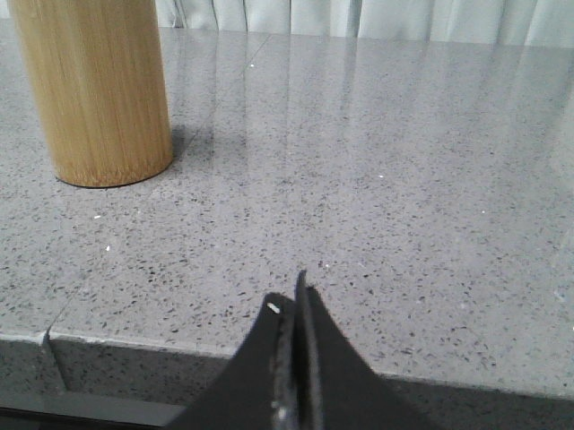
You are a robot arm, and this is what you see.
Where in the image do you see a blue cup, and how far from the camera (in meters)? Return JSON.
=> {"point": null, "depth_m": null}
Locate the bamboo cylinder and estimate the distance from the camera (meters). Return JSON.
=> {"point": [94, 88], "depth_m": 0.253}
